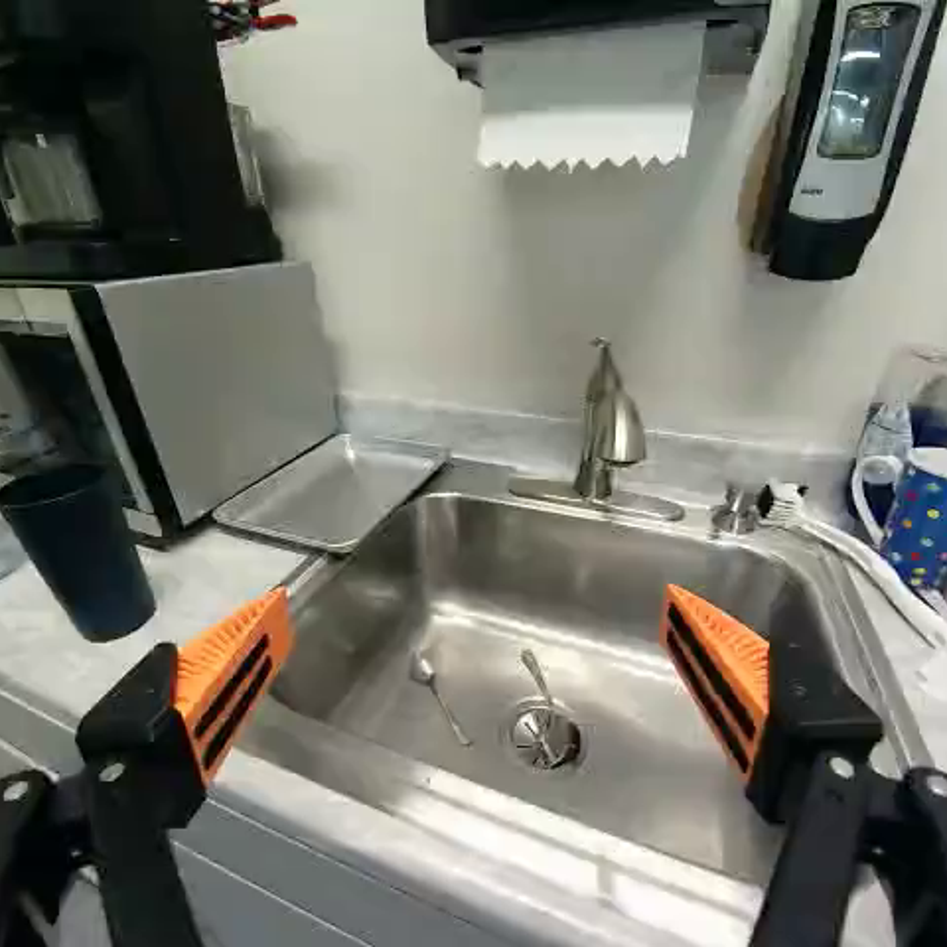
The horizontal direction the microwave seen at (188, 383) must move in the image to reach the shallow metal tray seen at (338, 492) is right.
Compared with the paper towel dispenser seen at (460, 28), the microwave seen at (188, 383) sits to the left in the photo.
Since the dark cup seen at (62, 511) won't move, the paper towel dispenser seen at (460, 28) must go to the left in the image to meet it.
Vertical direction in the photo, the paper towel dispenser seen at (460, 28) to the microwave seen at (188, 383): down.
